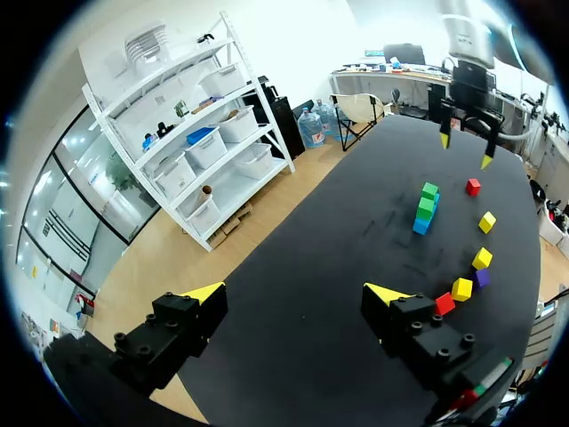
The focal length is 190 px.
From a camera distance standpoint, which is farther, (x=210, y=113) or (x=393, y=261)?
(x=210, y=113)

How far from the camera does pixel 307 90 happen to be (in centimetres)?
210.2

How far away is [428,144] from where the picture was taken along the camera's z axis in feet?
1.559

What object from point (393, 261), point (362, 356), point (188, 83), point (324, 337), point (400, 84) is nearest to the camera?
point (362, 356)

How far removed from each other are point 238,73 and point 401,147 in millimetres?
1242

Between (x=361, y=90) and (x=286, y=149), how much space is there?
2.136 meters

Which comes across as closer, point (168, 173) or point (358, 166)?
point (358, 166)

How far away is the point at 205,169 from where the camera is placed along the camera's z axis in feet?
4.116

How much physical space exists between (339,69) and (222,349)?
3.236 meters

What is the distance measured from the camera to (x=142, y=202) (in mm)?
2403

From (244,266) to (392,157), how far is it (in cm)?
50.8

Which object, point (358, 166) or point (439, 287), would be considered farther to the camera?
point (358, 166)

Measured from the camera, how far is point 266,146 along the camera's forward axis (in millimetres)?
1610

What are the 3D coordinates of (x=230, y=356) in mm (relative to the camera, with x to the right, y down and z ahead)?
(-117, 261, 267)

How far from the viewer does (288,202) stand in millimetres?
1600

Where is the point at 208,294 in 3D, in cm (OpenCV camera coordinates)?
(-4.5, 4.1, 8.7)

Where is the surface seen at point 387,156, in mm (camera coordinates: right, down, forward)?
(287, -187, 498)

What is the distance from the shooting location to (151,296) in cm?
133.5

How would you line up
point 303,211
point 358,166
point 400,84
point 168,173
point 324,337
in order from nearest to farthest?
point 324,337
point 303,211
point 358,166
point 168,173
point 400,84

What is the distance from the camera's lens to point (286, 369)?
0.233 meters

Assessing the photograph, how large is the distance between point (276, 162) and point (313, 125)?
0.596 meters

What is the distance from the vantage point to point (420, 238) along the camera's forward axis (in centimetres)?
30.7

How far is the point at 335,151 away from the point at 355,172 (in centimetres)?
155.0
